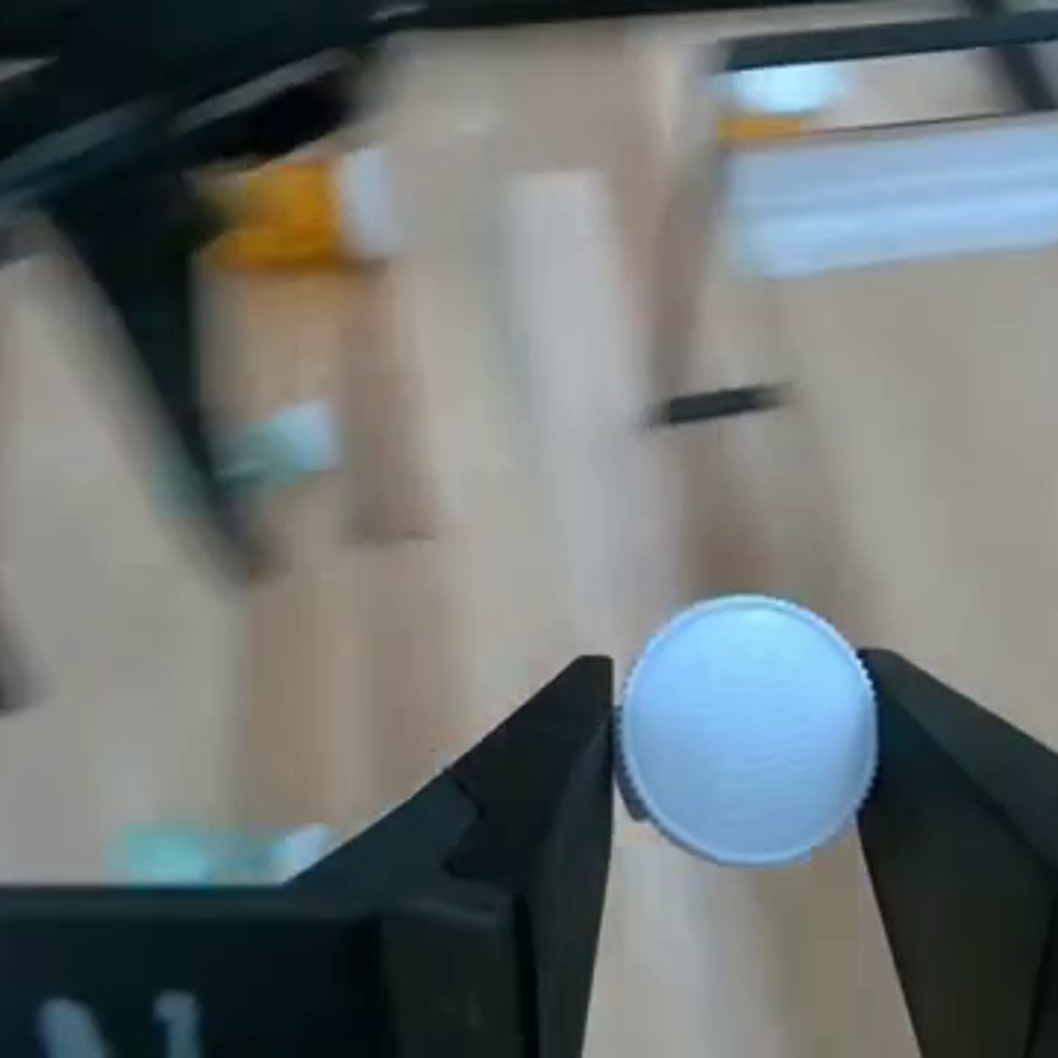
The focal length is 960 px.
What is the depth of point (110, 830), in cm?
31.9
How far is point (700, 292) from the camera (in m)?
0.430
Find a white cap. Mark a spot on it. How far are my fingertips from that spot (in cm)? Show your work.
Where the fingertips would meet: at (727, 698), depth ≈ 10.9 cm
White cap: at (750, 715), depth ≈ 8.9 cm
Ahead = object depth - fingertip depth = 8.9 - 10.9 = -2.0 cm
Right of the fingertips ≈ 0.0 cm
Down from the fingertips ≈ -0.2 cm
Total distance = sqrt(ahead^2 + right^2 + down^2) = sqrt((-2.0)^2 + 0.0^2 + (-0.2)^2) = 2.0 cm
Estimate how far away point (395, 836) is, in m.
0.065
